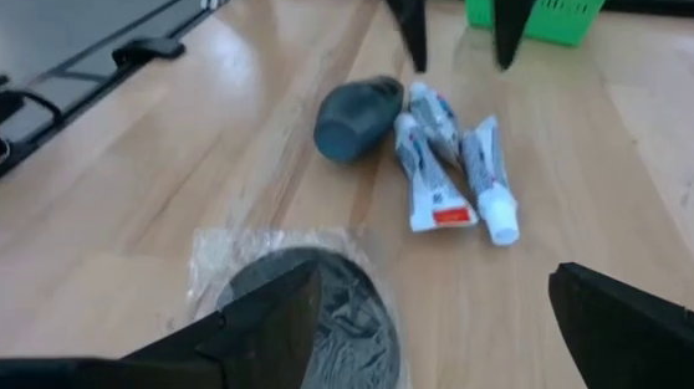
<question>For the green tray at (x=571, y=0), what's the left/right correction for the gripper, in cm?</question>
<answer>For the green tray: 16.2 centimetres to the right.</answer>
<question>Tell me if the tool tip is pointed at the tube at (x=483, y=154) with no more than 2 centimetres of miss. Yes or no?</question>
<answer>No.</answer>
<question>After a 20 centimetres push forward along its pointing axis, is the end effector still shy of the green tray? Yes or no?</question>
<answer>Yes.</answer>
<question>In the wrist cam view, is the green tray up or down from where the gripper points, and by how much, in cm?</question>
<answer>That's 10.9 centimetres up, gripper frame.</answer>
<question>By how much should the gripper move forward to bring its tips level with the tube at (x=483, y=154), in cm?</question>
<answer>Something like 14.7 centimetres.</answer>
